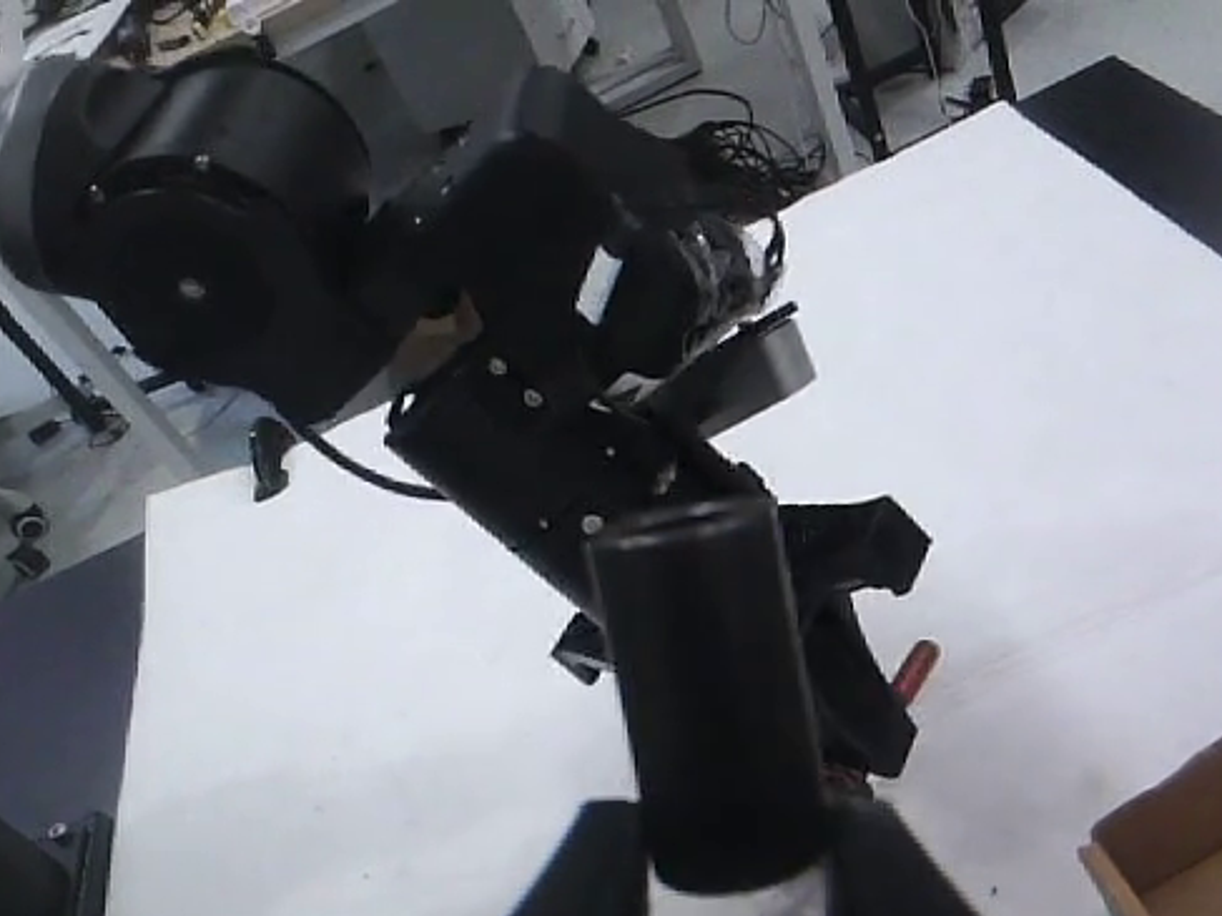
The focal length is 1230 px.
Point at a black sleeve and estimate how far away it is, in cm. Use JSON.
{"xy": [701, 681], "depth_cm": 11.0}
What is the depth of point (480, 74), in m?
2.99
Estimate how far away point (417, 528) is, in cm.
66.9
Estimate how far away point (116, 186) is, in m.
0.29
